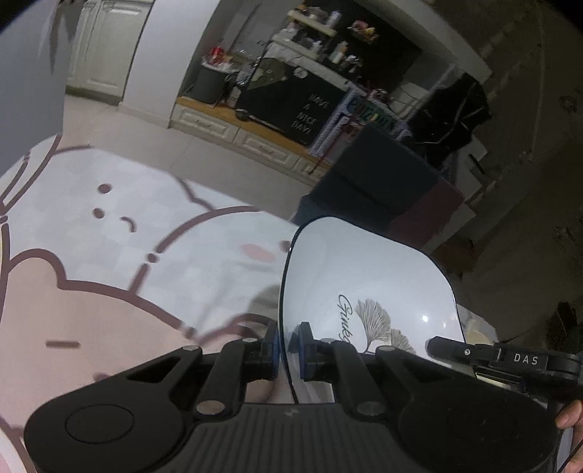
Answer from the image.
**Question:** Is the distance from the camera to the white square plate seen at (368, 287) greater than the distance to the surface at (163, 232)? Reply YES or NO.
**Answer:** NO.

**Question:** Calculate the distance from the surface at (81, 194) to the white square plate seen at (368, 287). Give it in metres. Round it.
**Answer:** About 0.36 m apart.

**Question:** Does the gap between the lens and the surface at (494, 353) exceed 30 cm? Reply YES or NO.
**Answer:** NO.

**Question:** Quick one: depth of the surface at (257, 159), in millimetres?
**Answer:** Approximately 1909 mm.

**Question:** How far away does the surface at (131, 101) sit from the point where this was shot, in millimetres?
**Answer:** Roughly 1466 mm.

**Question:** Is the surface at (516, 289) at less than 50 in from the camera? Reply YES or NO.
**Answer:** NO.

